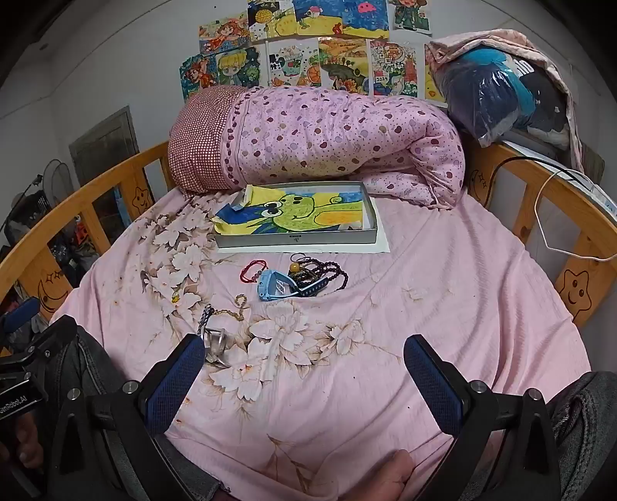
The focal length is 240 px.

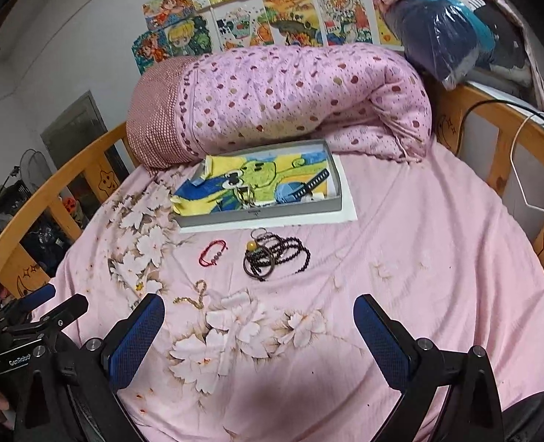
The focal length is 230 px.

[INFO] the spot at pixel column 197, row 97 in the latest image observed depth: 56.6 cm
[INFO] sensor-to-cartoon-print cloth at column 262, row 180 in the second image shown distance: 53.6 cm
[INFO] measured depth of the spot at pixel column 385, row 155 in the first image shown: 59.3 cm
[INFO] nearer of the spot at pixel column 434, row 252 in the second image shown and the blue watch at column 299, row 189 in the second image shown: the spot at pixel column 434, row 252 in the second image shown
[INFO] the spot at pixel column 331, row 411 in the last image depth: 17.4 cm
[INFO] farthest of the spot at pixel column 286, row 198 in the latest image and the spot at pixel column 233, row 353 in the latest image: the spot at pixel column 286, row 198 in the latest image
